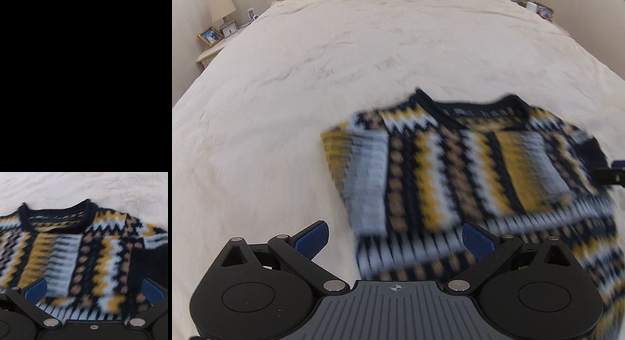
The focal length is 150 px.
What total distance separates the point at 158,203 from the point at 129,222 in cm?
7.7

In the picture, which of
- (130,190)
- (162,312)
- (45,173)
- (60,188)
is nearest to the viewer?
(162,312)

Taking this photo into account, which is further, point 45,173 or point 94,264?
point 45,173

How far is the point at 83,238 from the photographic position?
23.0 cm

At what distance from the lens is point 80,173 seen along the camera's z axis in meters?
0.347

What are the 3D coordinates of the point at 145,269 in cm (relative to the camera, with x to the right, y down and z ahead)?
(8.1, 1.9, 18.1)

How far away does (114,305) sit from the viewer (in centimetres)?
17.1

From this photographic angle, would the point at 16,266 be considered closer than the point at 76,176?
Yes

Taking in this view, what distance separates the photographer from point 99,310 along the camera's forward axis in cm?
17.3

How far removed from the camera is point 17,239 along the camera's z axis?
0.271 metres

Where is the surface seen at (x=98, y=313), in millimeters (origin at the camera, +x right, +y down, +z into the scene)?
(17, 71, 171)

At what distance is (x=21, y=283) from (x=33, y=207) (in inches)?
7.40

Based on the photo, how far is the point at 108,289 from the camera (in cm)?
18.2

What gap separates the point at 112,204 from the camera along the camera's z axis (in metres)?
0.260

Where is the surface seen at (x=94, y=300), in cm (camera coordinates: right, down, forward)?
(1.2, 5.7, 18.0)

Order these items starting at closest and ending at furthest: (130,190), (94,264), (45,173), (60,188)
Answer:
(94,264) → (130,190) → (60,188) → (45,173)

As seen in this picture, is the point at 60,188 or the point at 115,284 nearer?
the point at 115,284

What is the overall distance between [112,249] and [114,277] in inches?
1.65

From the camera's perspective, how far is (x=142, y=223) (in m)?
0.220

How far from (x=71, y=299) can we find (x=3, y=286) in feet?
0.427

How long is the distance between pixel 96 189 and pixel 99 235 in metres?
0.134

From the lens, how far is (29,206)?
325mm

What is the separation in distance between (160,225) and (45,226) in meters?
0.209
